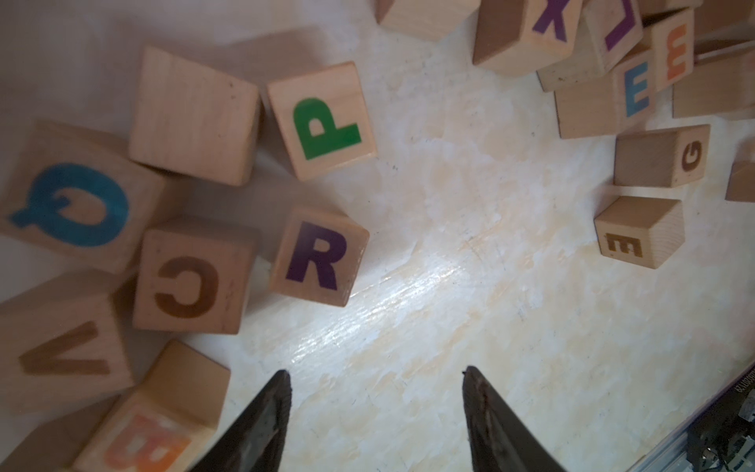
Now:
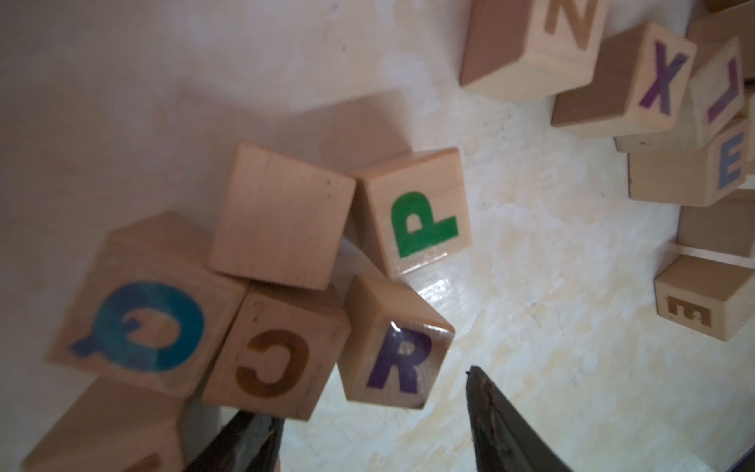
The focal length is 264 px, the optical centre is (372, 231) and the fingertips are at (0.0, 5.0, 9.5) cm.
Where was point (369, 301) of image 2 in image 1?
[289, 208]
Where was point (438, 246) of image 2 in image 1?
[343, 151]
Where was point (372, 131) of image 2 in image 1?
[294, 63]
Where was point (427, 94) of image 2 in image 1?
[346, 31]
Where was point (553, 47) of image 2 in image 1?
out of view
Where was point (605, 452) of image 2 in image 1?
[560, 388]
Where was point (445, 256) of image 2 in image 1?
[352, 162]
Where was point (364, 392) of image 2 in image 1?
[285, 283]
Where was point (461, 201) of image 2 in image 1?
[361, 110]
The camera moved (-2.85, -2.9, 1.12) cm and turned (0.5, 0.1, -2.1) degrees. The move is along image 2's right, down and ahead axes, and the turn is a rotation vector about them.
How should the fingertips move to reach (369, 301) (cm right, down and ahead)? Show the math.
In image 1: (289, 208)
Lens distortion: small
Without the rotation = (289, 208) rotated by (-0.5, -0.1, 2.1) degrees = (289, 207)
Disparity in y = 207 - 301 = -94 px
Pixels from centre = 207 - 231 = -24 px
Depth = (focal length * move down - pixels from centre * move ahead) / disparity = (264 * (-2.9) - (-24) * 1.12) / (-94) = (-765.6 - (-26.88)) / (-94) = -738.72 / (-94) = 7.9 cm
Right of the camera = (x - centre x) * depth / focal length = (369 - 372) * 7.9 / 264 = -0.1 cm
Down from the camera = (y - centre y) * depth / focal length = (301 - 231) * 7.9 / 264 = 2.1 cm
Offset = (right, down, depth) - fingertips = (-0.1, 2.1, 7.9) - (0.0, 5.0, 9.5) = (-0.1, -2.9, -1.6) cm
Between the fingers? no
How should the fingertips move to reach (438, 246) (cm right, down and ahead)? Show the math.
In image 1: (343, 151)
Lens distortion: small
Without the rotation = (343, 151) rotated by (-0.5, -0.1, 2.1) degrees = (346, 152)
Disparity in y = 152 - 246 = -94 px
Pixels from centre = 152 - 231 = -79 px
Depth = (focal length * move down - pixels from centre * move ahead) / disparity = (264 * (-2.9) - (-79) * 1.12) / (-94) = (-765.6 - (-88.48)) / (-94) = -677.12 / (-94) = 7.2 cm
Right of the camera = (x - centre x) * depth / focal length = (438 - 372) * 7.2 / 264 = 1.8 cm
Down from the camera = (y - centre y) * depth / focal length = (246 - 231) * 7.2 / 264 = 0.4 cm
Offset = (right, down, depth) - fingertips = (1.8, 0.4, 7.2) - (0.0, 5.0, 9.5) = (1.8, -4.6, -2.3) cm
Between the fingers? no
